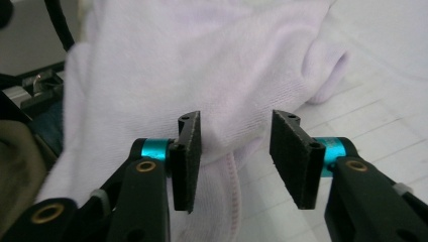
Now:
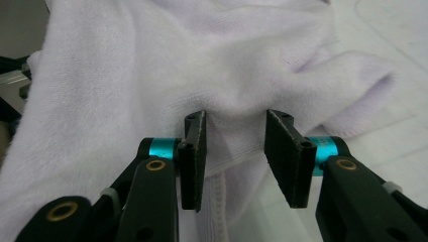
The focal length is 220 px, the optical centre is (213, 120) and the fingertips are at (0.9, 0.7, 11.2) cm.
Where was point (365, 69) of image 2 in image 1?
[328, 53]
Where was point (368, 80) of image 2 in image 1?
[332, 61]
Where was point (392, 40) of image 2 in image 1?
[347, 33]
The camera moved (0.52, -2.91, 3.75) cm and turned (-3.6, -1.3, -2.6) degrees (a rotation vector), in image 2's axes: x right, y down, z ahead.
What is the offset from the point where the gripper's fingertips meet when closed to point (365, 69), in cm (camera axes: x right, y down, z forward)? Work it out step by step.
Match in image 1: (328, 53)
Lens distortion: small
Corrected for the turn = (328, 53) rotated by (3.6, 1.3, 2.6) degrees = (340, 42)
Shift in y = 42 - 69 = -27 px
Pixels from centre = 42 - 120 = -78 px
Depth = (focal length * move down - pixels from centre * move ahead) / shift = (220 * (-2.91) - (-78) * 3.75) / (-27) = (-640.2 - (-292.5)) / (-27) = -347.7 / (-27) = 12.9 cm
Right of the camera = (x - centre x) * depth / focal length = (365 - 213) * 12.9 / 220 = 8.9 cm
Down from the camera = (y - centre y) * depth / focal length = (69 - 120) * 12.9 / 220 = -3.0 cm
From the fingertips = (right, down, depth) - fingertips = (8.9, -3.0, 12.9) - (0.9, 0.7, 11.2) = (8.0, -3.7, 1.7) cm
Is that point where the fingertips would close? no
